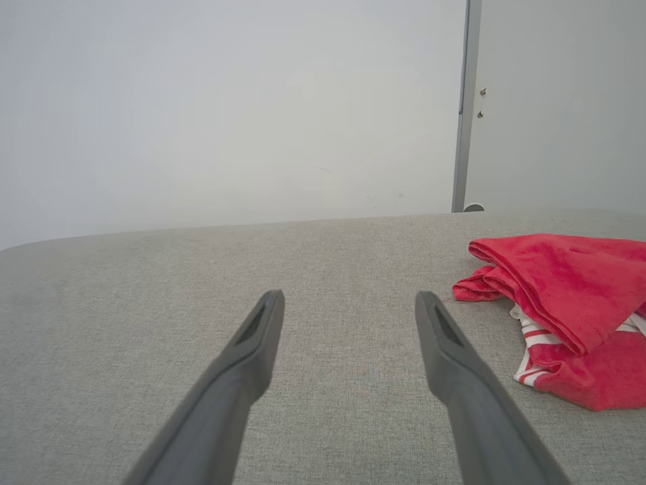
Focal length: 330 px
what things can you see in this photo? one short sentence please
there's a crumpled piece of fabric on a grey surface, two gripper fingers at the front, and a pale wall with a door behind.
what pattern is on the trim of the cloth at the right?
red and white stripes
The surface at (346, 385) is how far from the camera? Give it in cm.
24.0
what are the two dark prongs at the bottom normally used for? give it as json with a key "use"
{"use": "gripping and picking up objects"}
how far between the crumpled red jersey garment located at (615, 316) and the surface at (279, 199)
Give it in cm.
57.9
